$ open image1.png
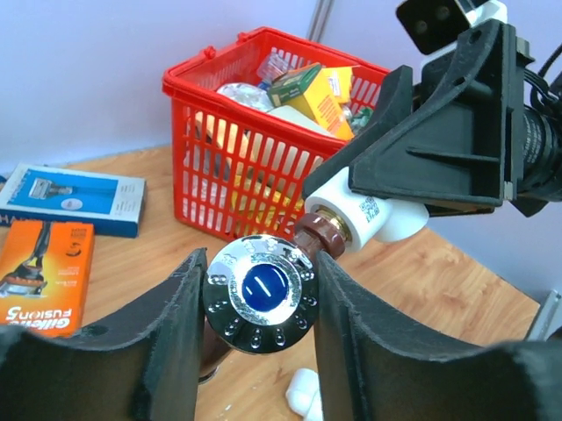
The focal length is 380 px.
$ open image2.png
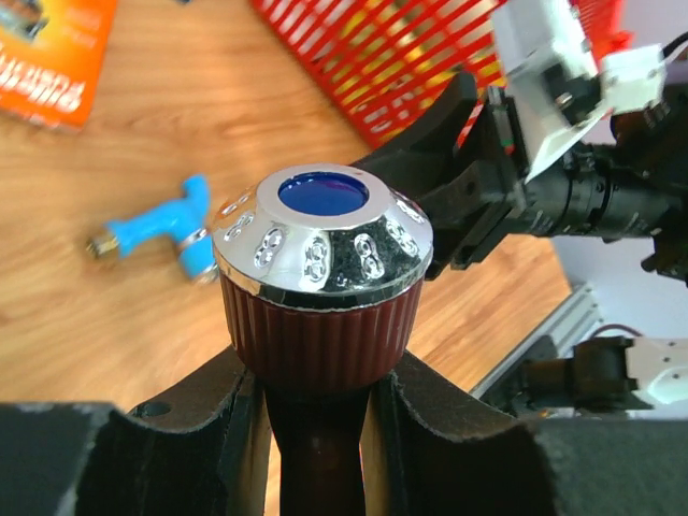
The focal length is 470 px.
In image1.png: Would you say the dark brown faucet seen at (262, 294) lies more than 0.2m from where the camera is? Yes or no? No
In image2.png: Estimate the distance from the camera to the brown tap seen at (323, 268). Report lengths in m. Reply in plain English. Its depth is about 0.067m.
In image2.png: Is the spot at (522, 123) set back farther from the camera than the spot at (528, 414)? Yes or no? No
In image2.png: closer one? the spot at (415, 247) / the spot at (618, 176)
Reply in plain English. The spot at (415, 247), I think.
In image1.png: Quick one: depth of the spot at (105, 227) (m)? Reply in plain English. Around 0.532m.
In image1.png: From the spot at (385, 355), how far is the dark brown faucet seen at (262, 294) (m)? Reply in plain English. Somewhere around 0.057m.
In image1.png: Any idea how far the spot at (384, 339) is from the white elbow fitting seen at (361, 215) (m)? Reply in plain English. 0.119m
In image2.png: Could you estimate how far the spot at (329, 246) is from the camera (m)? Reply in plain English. Depth: 0.069m.
